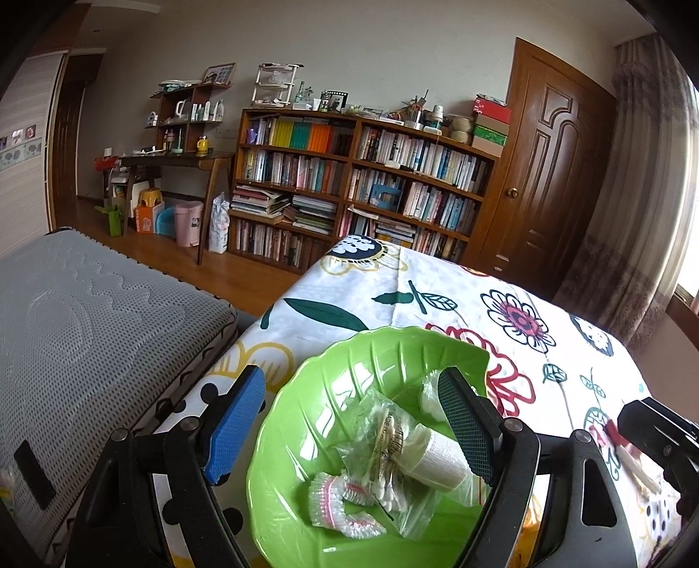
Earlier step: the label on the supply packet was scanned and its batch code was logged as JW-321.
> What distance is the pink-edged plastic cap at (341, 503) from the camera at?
127 mm.
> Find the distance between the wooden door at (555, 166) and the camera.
1243 mm.
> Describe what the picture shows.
A gripper is positioned over a green leaf-shaped dish holding a white roll and plastic-wrapped items on a floral tablecloth, with a grey mattress, a full bookcase and a wooden door in the room behind.
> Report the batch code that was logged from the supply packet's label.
The logged batch code was JW-321.
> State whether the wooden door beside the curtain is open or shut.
Shut
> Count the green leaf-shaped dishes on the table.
One
